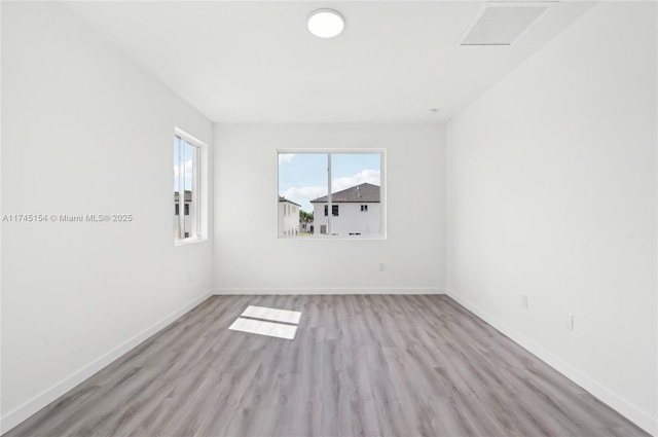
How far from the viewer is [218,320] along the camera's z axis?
3457 mm

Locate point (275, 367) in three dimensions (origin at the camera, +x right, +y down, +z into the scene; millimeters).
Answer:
(-429, 1184, 2367)

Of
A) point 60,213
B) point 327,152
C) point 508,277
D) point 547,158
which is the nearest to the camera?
point 60,213

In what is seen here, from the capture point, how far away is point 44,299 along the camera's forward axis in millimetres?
1902

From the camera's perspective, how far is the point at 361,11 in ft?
6.89

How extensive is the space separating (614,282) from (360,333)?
2.05 m

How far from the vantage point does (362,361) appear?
8.13 feet

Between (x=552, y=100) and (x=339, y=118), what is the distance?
261 cm

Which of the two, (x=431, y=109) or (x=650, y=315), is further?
(x=431, y=109)

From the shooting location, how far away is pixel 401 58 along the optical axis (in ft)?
8.83

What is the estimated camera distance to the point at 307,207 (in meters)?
4.88

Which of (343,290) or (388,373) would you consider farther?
(343,290)

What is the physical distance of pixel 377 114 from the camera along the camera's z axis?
4.20 m

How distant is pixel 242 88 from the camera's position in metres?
3.33

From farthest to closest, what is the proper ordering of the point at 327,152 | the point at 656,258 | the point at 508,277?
the point at 327,152 → the point at 508,277 → the point at 656,258

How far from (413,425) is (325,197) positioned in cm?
355

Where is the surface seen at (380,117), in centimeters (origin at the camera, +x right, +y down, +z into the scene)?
(75, -146, 433)

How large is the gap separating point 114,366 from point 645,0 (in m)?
4.36

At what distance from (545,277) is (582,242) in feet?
1.61

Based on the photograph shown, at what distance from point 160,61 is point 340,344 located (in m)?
3.11

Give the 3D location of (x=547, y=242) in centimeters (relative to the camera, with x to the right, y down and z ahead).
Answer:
(183, 20, 250)

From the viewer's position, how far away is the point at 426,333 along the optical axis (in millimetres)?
3074

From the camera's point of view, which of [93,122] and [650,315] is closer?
[650,315]
